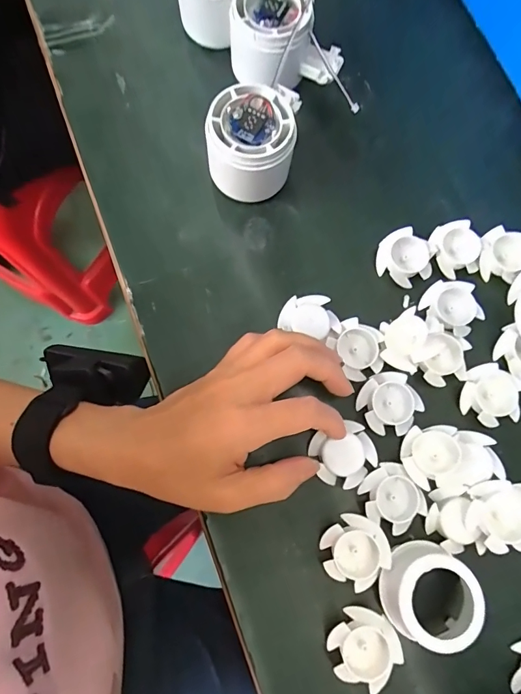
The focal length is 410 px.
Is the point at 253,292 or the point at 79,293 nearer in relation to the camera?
the point at 253,292

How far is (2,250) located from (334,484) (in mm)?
751

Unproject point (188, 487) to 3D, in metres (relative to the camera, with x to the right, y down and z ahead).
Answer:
(-0.041, 0.079, 0.228)

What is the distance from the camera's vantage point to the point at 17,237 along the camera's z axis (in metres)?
0.70

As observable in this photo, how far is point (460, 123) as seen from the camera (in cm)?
32.8

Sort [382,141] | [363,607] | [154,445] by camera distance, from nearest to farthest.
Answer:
[154,445] → [363,607] → [382,141]

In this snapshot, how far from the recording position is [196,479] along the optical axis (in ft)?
0.74

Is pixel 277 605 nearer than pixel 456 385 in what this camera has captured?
Yes

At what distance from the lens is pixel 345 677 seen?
236mm

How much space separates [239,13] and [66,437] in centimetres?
30.4

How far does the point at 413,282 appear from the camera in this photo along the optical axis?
29.7cm

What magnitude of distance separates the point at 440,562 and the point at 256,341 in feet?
0.54

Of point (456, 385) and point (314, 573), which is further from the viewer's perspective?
point (456, 385)

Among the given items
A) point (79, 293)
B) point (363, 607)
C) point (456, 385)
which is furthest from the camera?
point (79, 293)

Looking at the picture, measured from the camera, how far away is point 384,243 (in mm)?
293

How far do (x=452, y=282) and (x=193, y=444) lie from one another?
0.21 meters

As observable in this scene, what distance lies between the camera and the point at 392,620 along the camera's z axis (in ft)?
0.80

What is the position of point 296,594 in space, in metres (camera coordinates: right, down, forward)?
(0.022, 0.154, 0.252)

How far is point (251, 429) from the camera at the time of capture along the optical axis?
21.6 centimetres

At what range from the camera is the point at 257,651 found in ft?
0.81

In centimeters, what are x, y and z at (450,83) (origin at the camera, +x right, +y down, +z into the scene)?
(16.1, -22.3, 34.3)

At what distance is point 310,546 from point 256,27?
0.35m

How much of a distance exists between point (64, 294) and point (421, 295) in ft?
2.61
